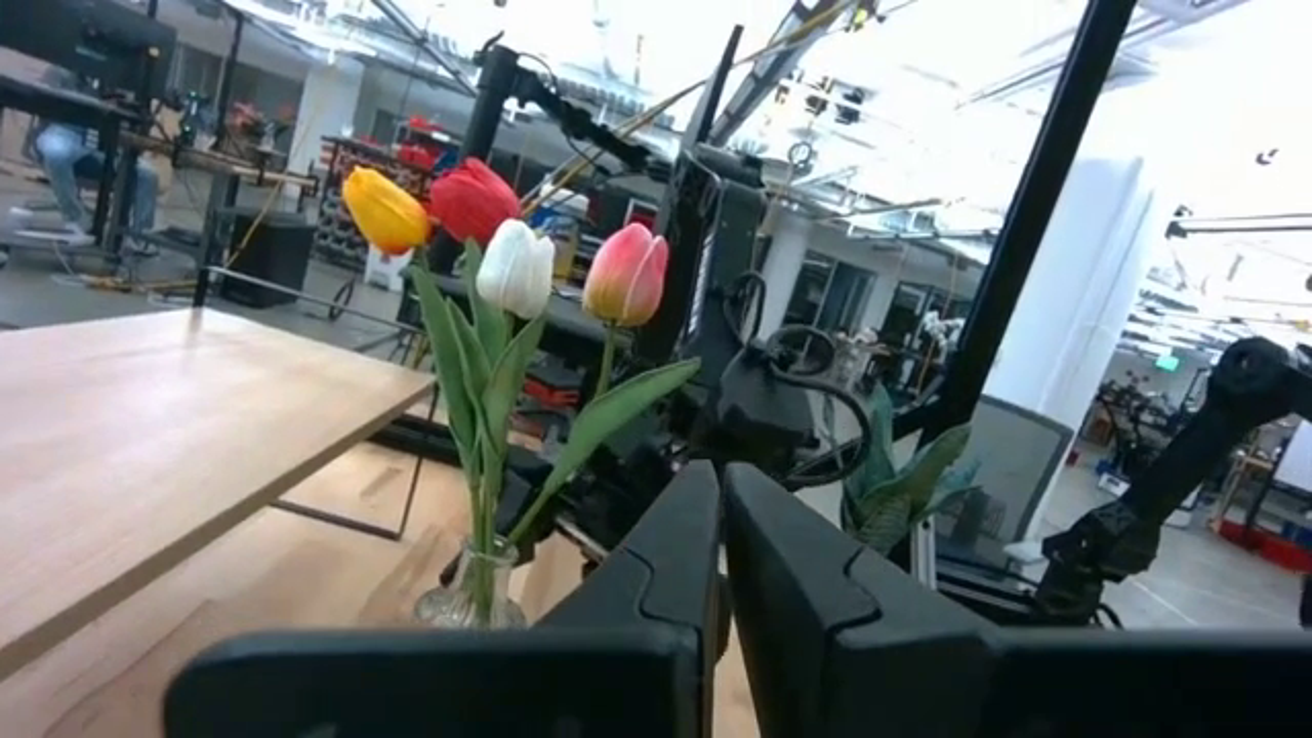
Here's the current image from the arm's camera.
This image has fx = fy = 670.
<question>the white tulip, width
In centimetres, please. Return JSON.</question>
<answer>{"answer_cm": 3.8}</answer>
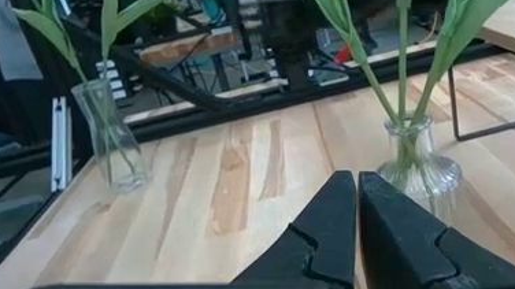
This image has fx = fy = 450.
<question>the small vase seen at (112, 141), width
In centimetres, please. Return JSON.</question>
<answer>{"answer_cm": 4.6}</answer>
